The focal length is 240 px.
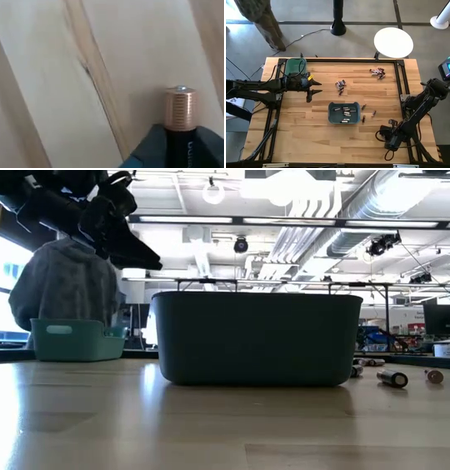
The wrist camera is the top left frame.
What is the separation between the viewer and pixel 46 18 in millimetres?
98

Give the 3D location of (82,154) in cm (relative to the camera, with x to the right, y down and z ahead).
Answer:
(-1.2, 3.0, 10.3)

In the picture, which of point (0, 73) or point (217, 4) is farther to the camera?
point (0, 73)

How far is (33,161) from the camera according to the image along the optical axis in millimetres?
109

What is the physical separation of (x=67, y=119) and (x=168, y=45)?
0.050 meters

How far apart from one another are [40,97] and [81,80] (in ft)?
0.061

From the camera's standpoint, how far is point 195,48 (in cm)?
8.7

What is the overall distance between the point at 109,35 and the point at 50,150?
5.4 cm

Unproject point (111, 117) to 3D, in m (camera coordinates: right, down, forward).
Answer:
(0.000, 0.014, 0.098)

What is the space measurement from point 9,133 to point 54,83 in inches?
1.19

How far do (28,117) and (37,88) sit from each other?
0.013 m

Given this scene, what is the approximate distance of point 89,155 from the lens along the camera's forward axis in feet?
0.336

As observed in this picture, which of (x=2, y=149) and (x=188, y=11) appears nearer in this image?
(x=188, y=11)

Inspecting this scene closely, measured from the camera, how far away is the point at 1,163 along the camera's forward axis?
112mm

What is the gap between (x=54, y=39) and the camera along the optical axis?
0.098 metres

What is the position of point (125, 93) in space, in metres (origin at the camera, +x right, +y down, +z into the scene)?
(0.006, 0.004, 0.096)

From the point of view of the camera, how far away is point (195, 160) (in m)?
0.082

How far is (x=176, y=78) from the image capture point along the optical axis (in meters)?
0.091

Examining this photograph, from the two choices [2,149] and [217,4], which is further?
[2,149]

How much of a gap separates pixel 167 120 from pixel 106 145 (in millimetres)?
29

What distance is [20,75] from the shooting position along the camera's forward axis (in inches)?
4.09
